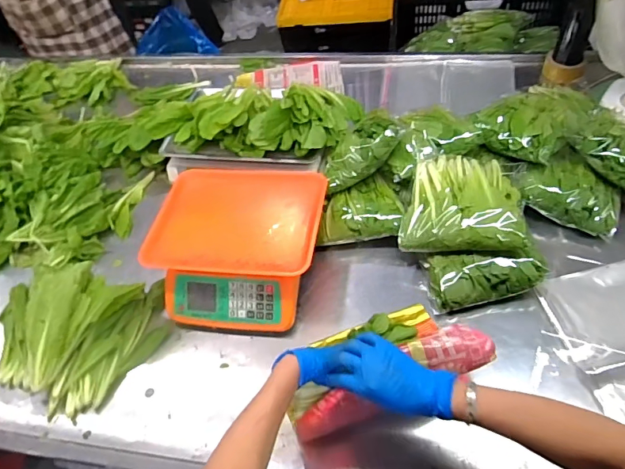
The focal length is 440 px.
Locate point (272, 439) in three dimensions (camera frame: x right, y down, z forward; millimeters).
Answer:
(-44, 228, 493)

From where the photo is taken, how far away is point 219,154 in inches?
36.27

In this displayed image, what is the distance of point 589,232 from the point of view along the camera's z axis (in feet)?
2.44

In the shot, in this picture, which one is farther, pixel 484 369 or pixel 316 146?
pixel 316 146

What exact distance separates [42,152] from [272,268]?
643mm

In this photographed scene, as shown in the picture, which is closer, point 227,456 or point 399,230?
point 227,456

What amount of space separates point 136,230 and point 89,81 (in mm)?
596

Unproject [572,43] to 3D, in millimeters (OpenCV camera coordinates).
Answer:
(582, -426, 952)

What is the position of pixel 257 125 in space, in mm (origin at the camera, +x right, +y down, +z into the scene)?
(-106, -215, 876)

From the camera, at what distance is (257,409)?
497mm

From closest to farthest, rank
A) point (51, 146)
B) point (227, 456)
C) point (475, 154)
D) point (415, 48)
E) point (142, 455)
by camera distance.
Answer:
point (227, 456) < point (142, 455) < point (475, 154) < point (51, 146) < point (415, 48)

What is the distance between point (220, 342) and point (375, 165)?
1.373ft

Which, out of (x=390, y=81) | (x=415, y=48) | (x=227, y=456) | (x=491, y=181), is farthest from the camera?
(x=415, y=48)

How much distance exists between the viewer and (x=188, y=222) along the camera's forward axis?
0.79 metres

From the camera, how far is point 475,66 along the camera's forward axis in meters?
1.08

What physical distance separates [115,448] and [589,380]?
2.320ft

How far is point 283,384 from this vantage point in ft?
1.73

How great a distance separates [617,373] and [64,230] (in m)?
0.99

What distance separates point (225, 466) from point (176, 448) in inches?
10.41

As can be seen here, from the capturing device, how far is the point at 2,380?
2.513 feet

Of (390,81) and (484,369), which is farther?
(390,81)

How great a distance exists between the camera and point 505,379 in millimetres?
661

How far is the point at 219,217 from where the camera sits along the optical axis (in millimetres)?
799
